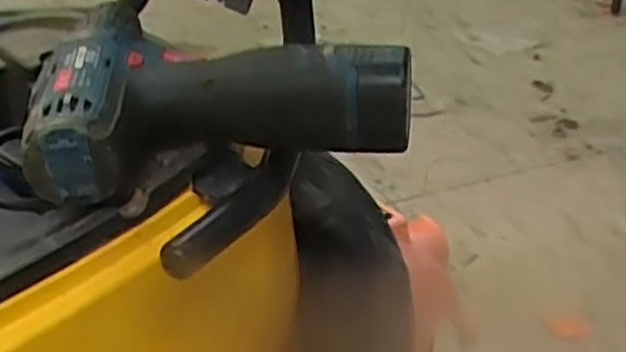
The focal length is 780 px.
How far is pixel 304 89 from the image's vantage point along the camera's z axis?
368 millimetres

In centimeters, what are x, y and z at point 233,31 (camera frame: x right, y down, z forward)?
(-5.2, -9.4, 50.9)

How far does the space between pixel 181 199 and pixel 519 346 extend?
3.802ft

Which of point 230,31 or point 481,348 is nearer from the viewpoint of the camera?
point 230,31

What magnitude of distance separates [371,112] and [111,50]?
0.468ft

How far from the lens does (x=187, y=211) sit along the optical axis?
0.398 metres

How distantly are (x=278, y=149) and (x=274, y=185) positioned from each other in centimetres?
2.1

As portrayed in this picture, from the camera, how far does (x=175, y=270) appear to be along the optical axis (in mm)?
353

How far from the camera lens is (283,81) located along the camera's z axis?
14.62 inches

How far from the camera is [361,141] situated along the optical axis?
0.380 meters

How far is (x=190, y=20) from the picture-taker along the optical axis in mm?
544

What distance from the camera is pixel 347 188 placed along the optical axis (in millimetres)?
564

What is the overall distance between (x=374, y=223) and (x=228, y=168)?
7.48 inches

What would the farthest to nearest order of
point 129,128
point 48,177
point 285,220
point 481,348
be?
1. point 481,348
2. point 285,220
3. point 129,128
4. point 48,177

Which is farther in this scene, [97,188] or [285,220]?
[285,220]

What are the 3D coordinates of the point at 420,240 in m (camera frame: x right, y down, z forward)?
(0.114, 0.068, 0.832)

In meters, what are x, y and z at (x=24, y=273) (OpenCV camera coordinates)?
(-0.127, 0.043, 0.344)

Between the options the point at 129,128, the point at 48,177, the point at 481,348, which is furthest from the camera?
the point at 481,348

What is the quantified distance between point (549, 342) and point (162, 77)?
4.121ft

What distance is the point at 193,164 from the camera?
15.19 inches

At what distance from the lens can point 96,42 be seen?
1.345ft

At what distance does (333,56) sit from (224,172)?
8.7cm
